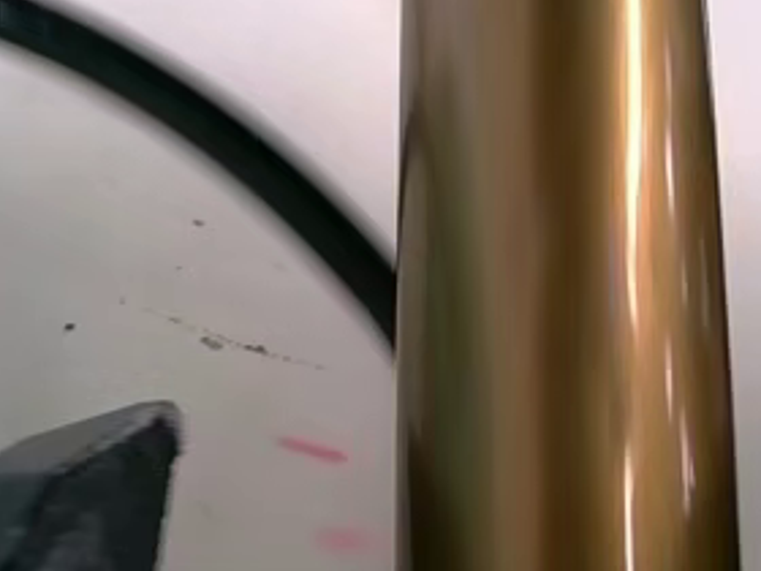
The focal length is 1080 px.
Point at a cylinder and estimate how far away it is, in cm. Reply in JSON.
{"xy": [566, 352], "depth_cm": 8.2}
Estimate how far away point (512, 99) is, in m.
0.09
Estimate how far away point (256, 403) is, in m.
0.19
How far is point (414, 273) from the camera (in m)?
0.09
